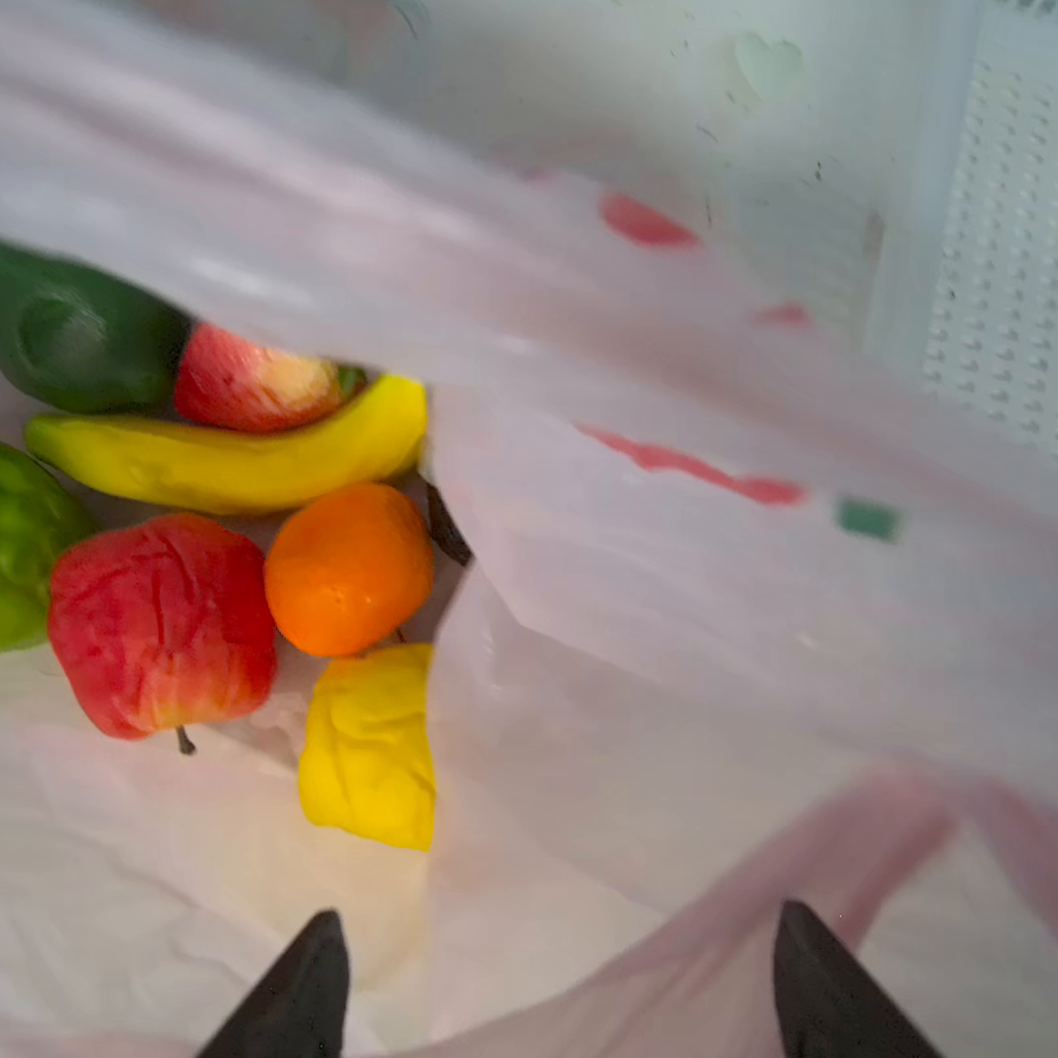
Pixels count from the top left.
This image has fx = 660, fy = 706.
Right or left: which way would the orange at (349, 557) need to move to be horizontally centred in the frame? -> right
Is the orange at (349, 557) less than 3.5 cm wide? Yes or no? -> no
